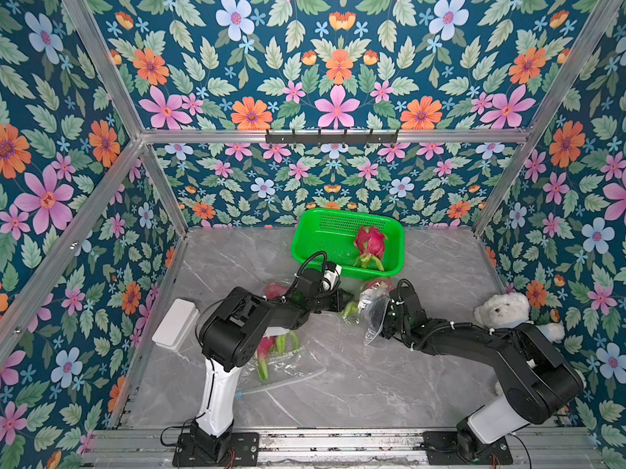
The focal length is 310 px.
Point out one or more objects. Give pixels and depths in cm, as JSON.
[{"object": "black hook rail", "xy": [343, 139], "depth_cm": 93.2}, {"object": "aluminium front rail", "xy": [118, 462], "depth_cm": 74.2}]
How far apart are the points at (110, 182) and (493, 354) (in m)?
0.93
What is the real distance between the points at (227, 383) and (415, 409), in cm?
51.0
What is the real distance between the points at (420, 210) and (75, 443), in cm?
124.4
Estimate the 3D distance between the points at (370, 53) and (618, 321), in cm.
86.5
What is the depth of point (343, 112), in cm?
90.6
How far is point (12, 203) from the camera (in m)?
0.58
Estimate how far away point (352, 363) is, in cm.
88.6
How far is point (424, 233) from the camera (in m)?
1.22
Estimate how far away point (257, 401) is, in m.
0.83
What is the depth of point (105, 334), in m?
0.84
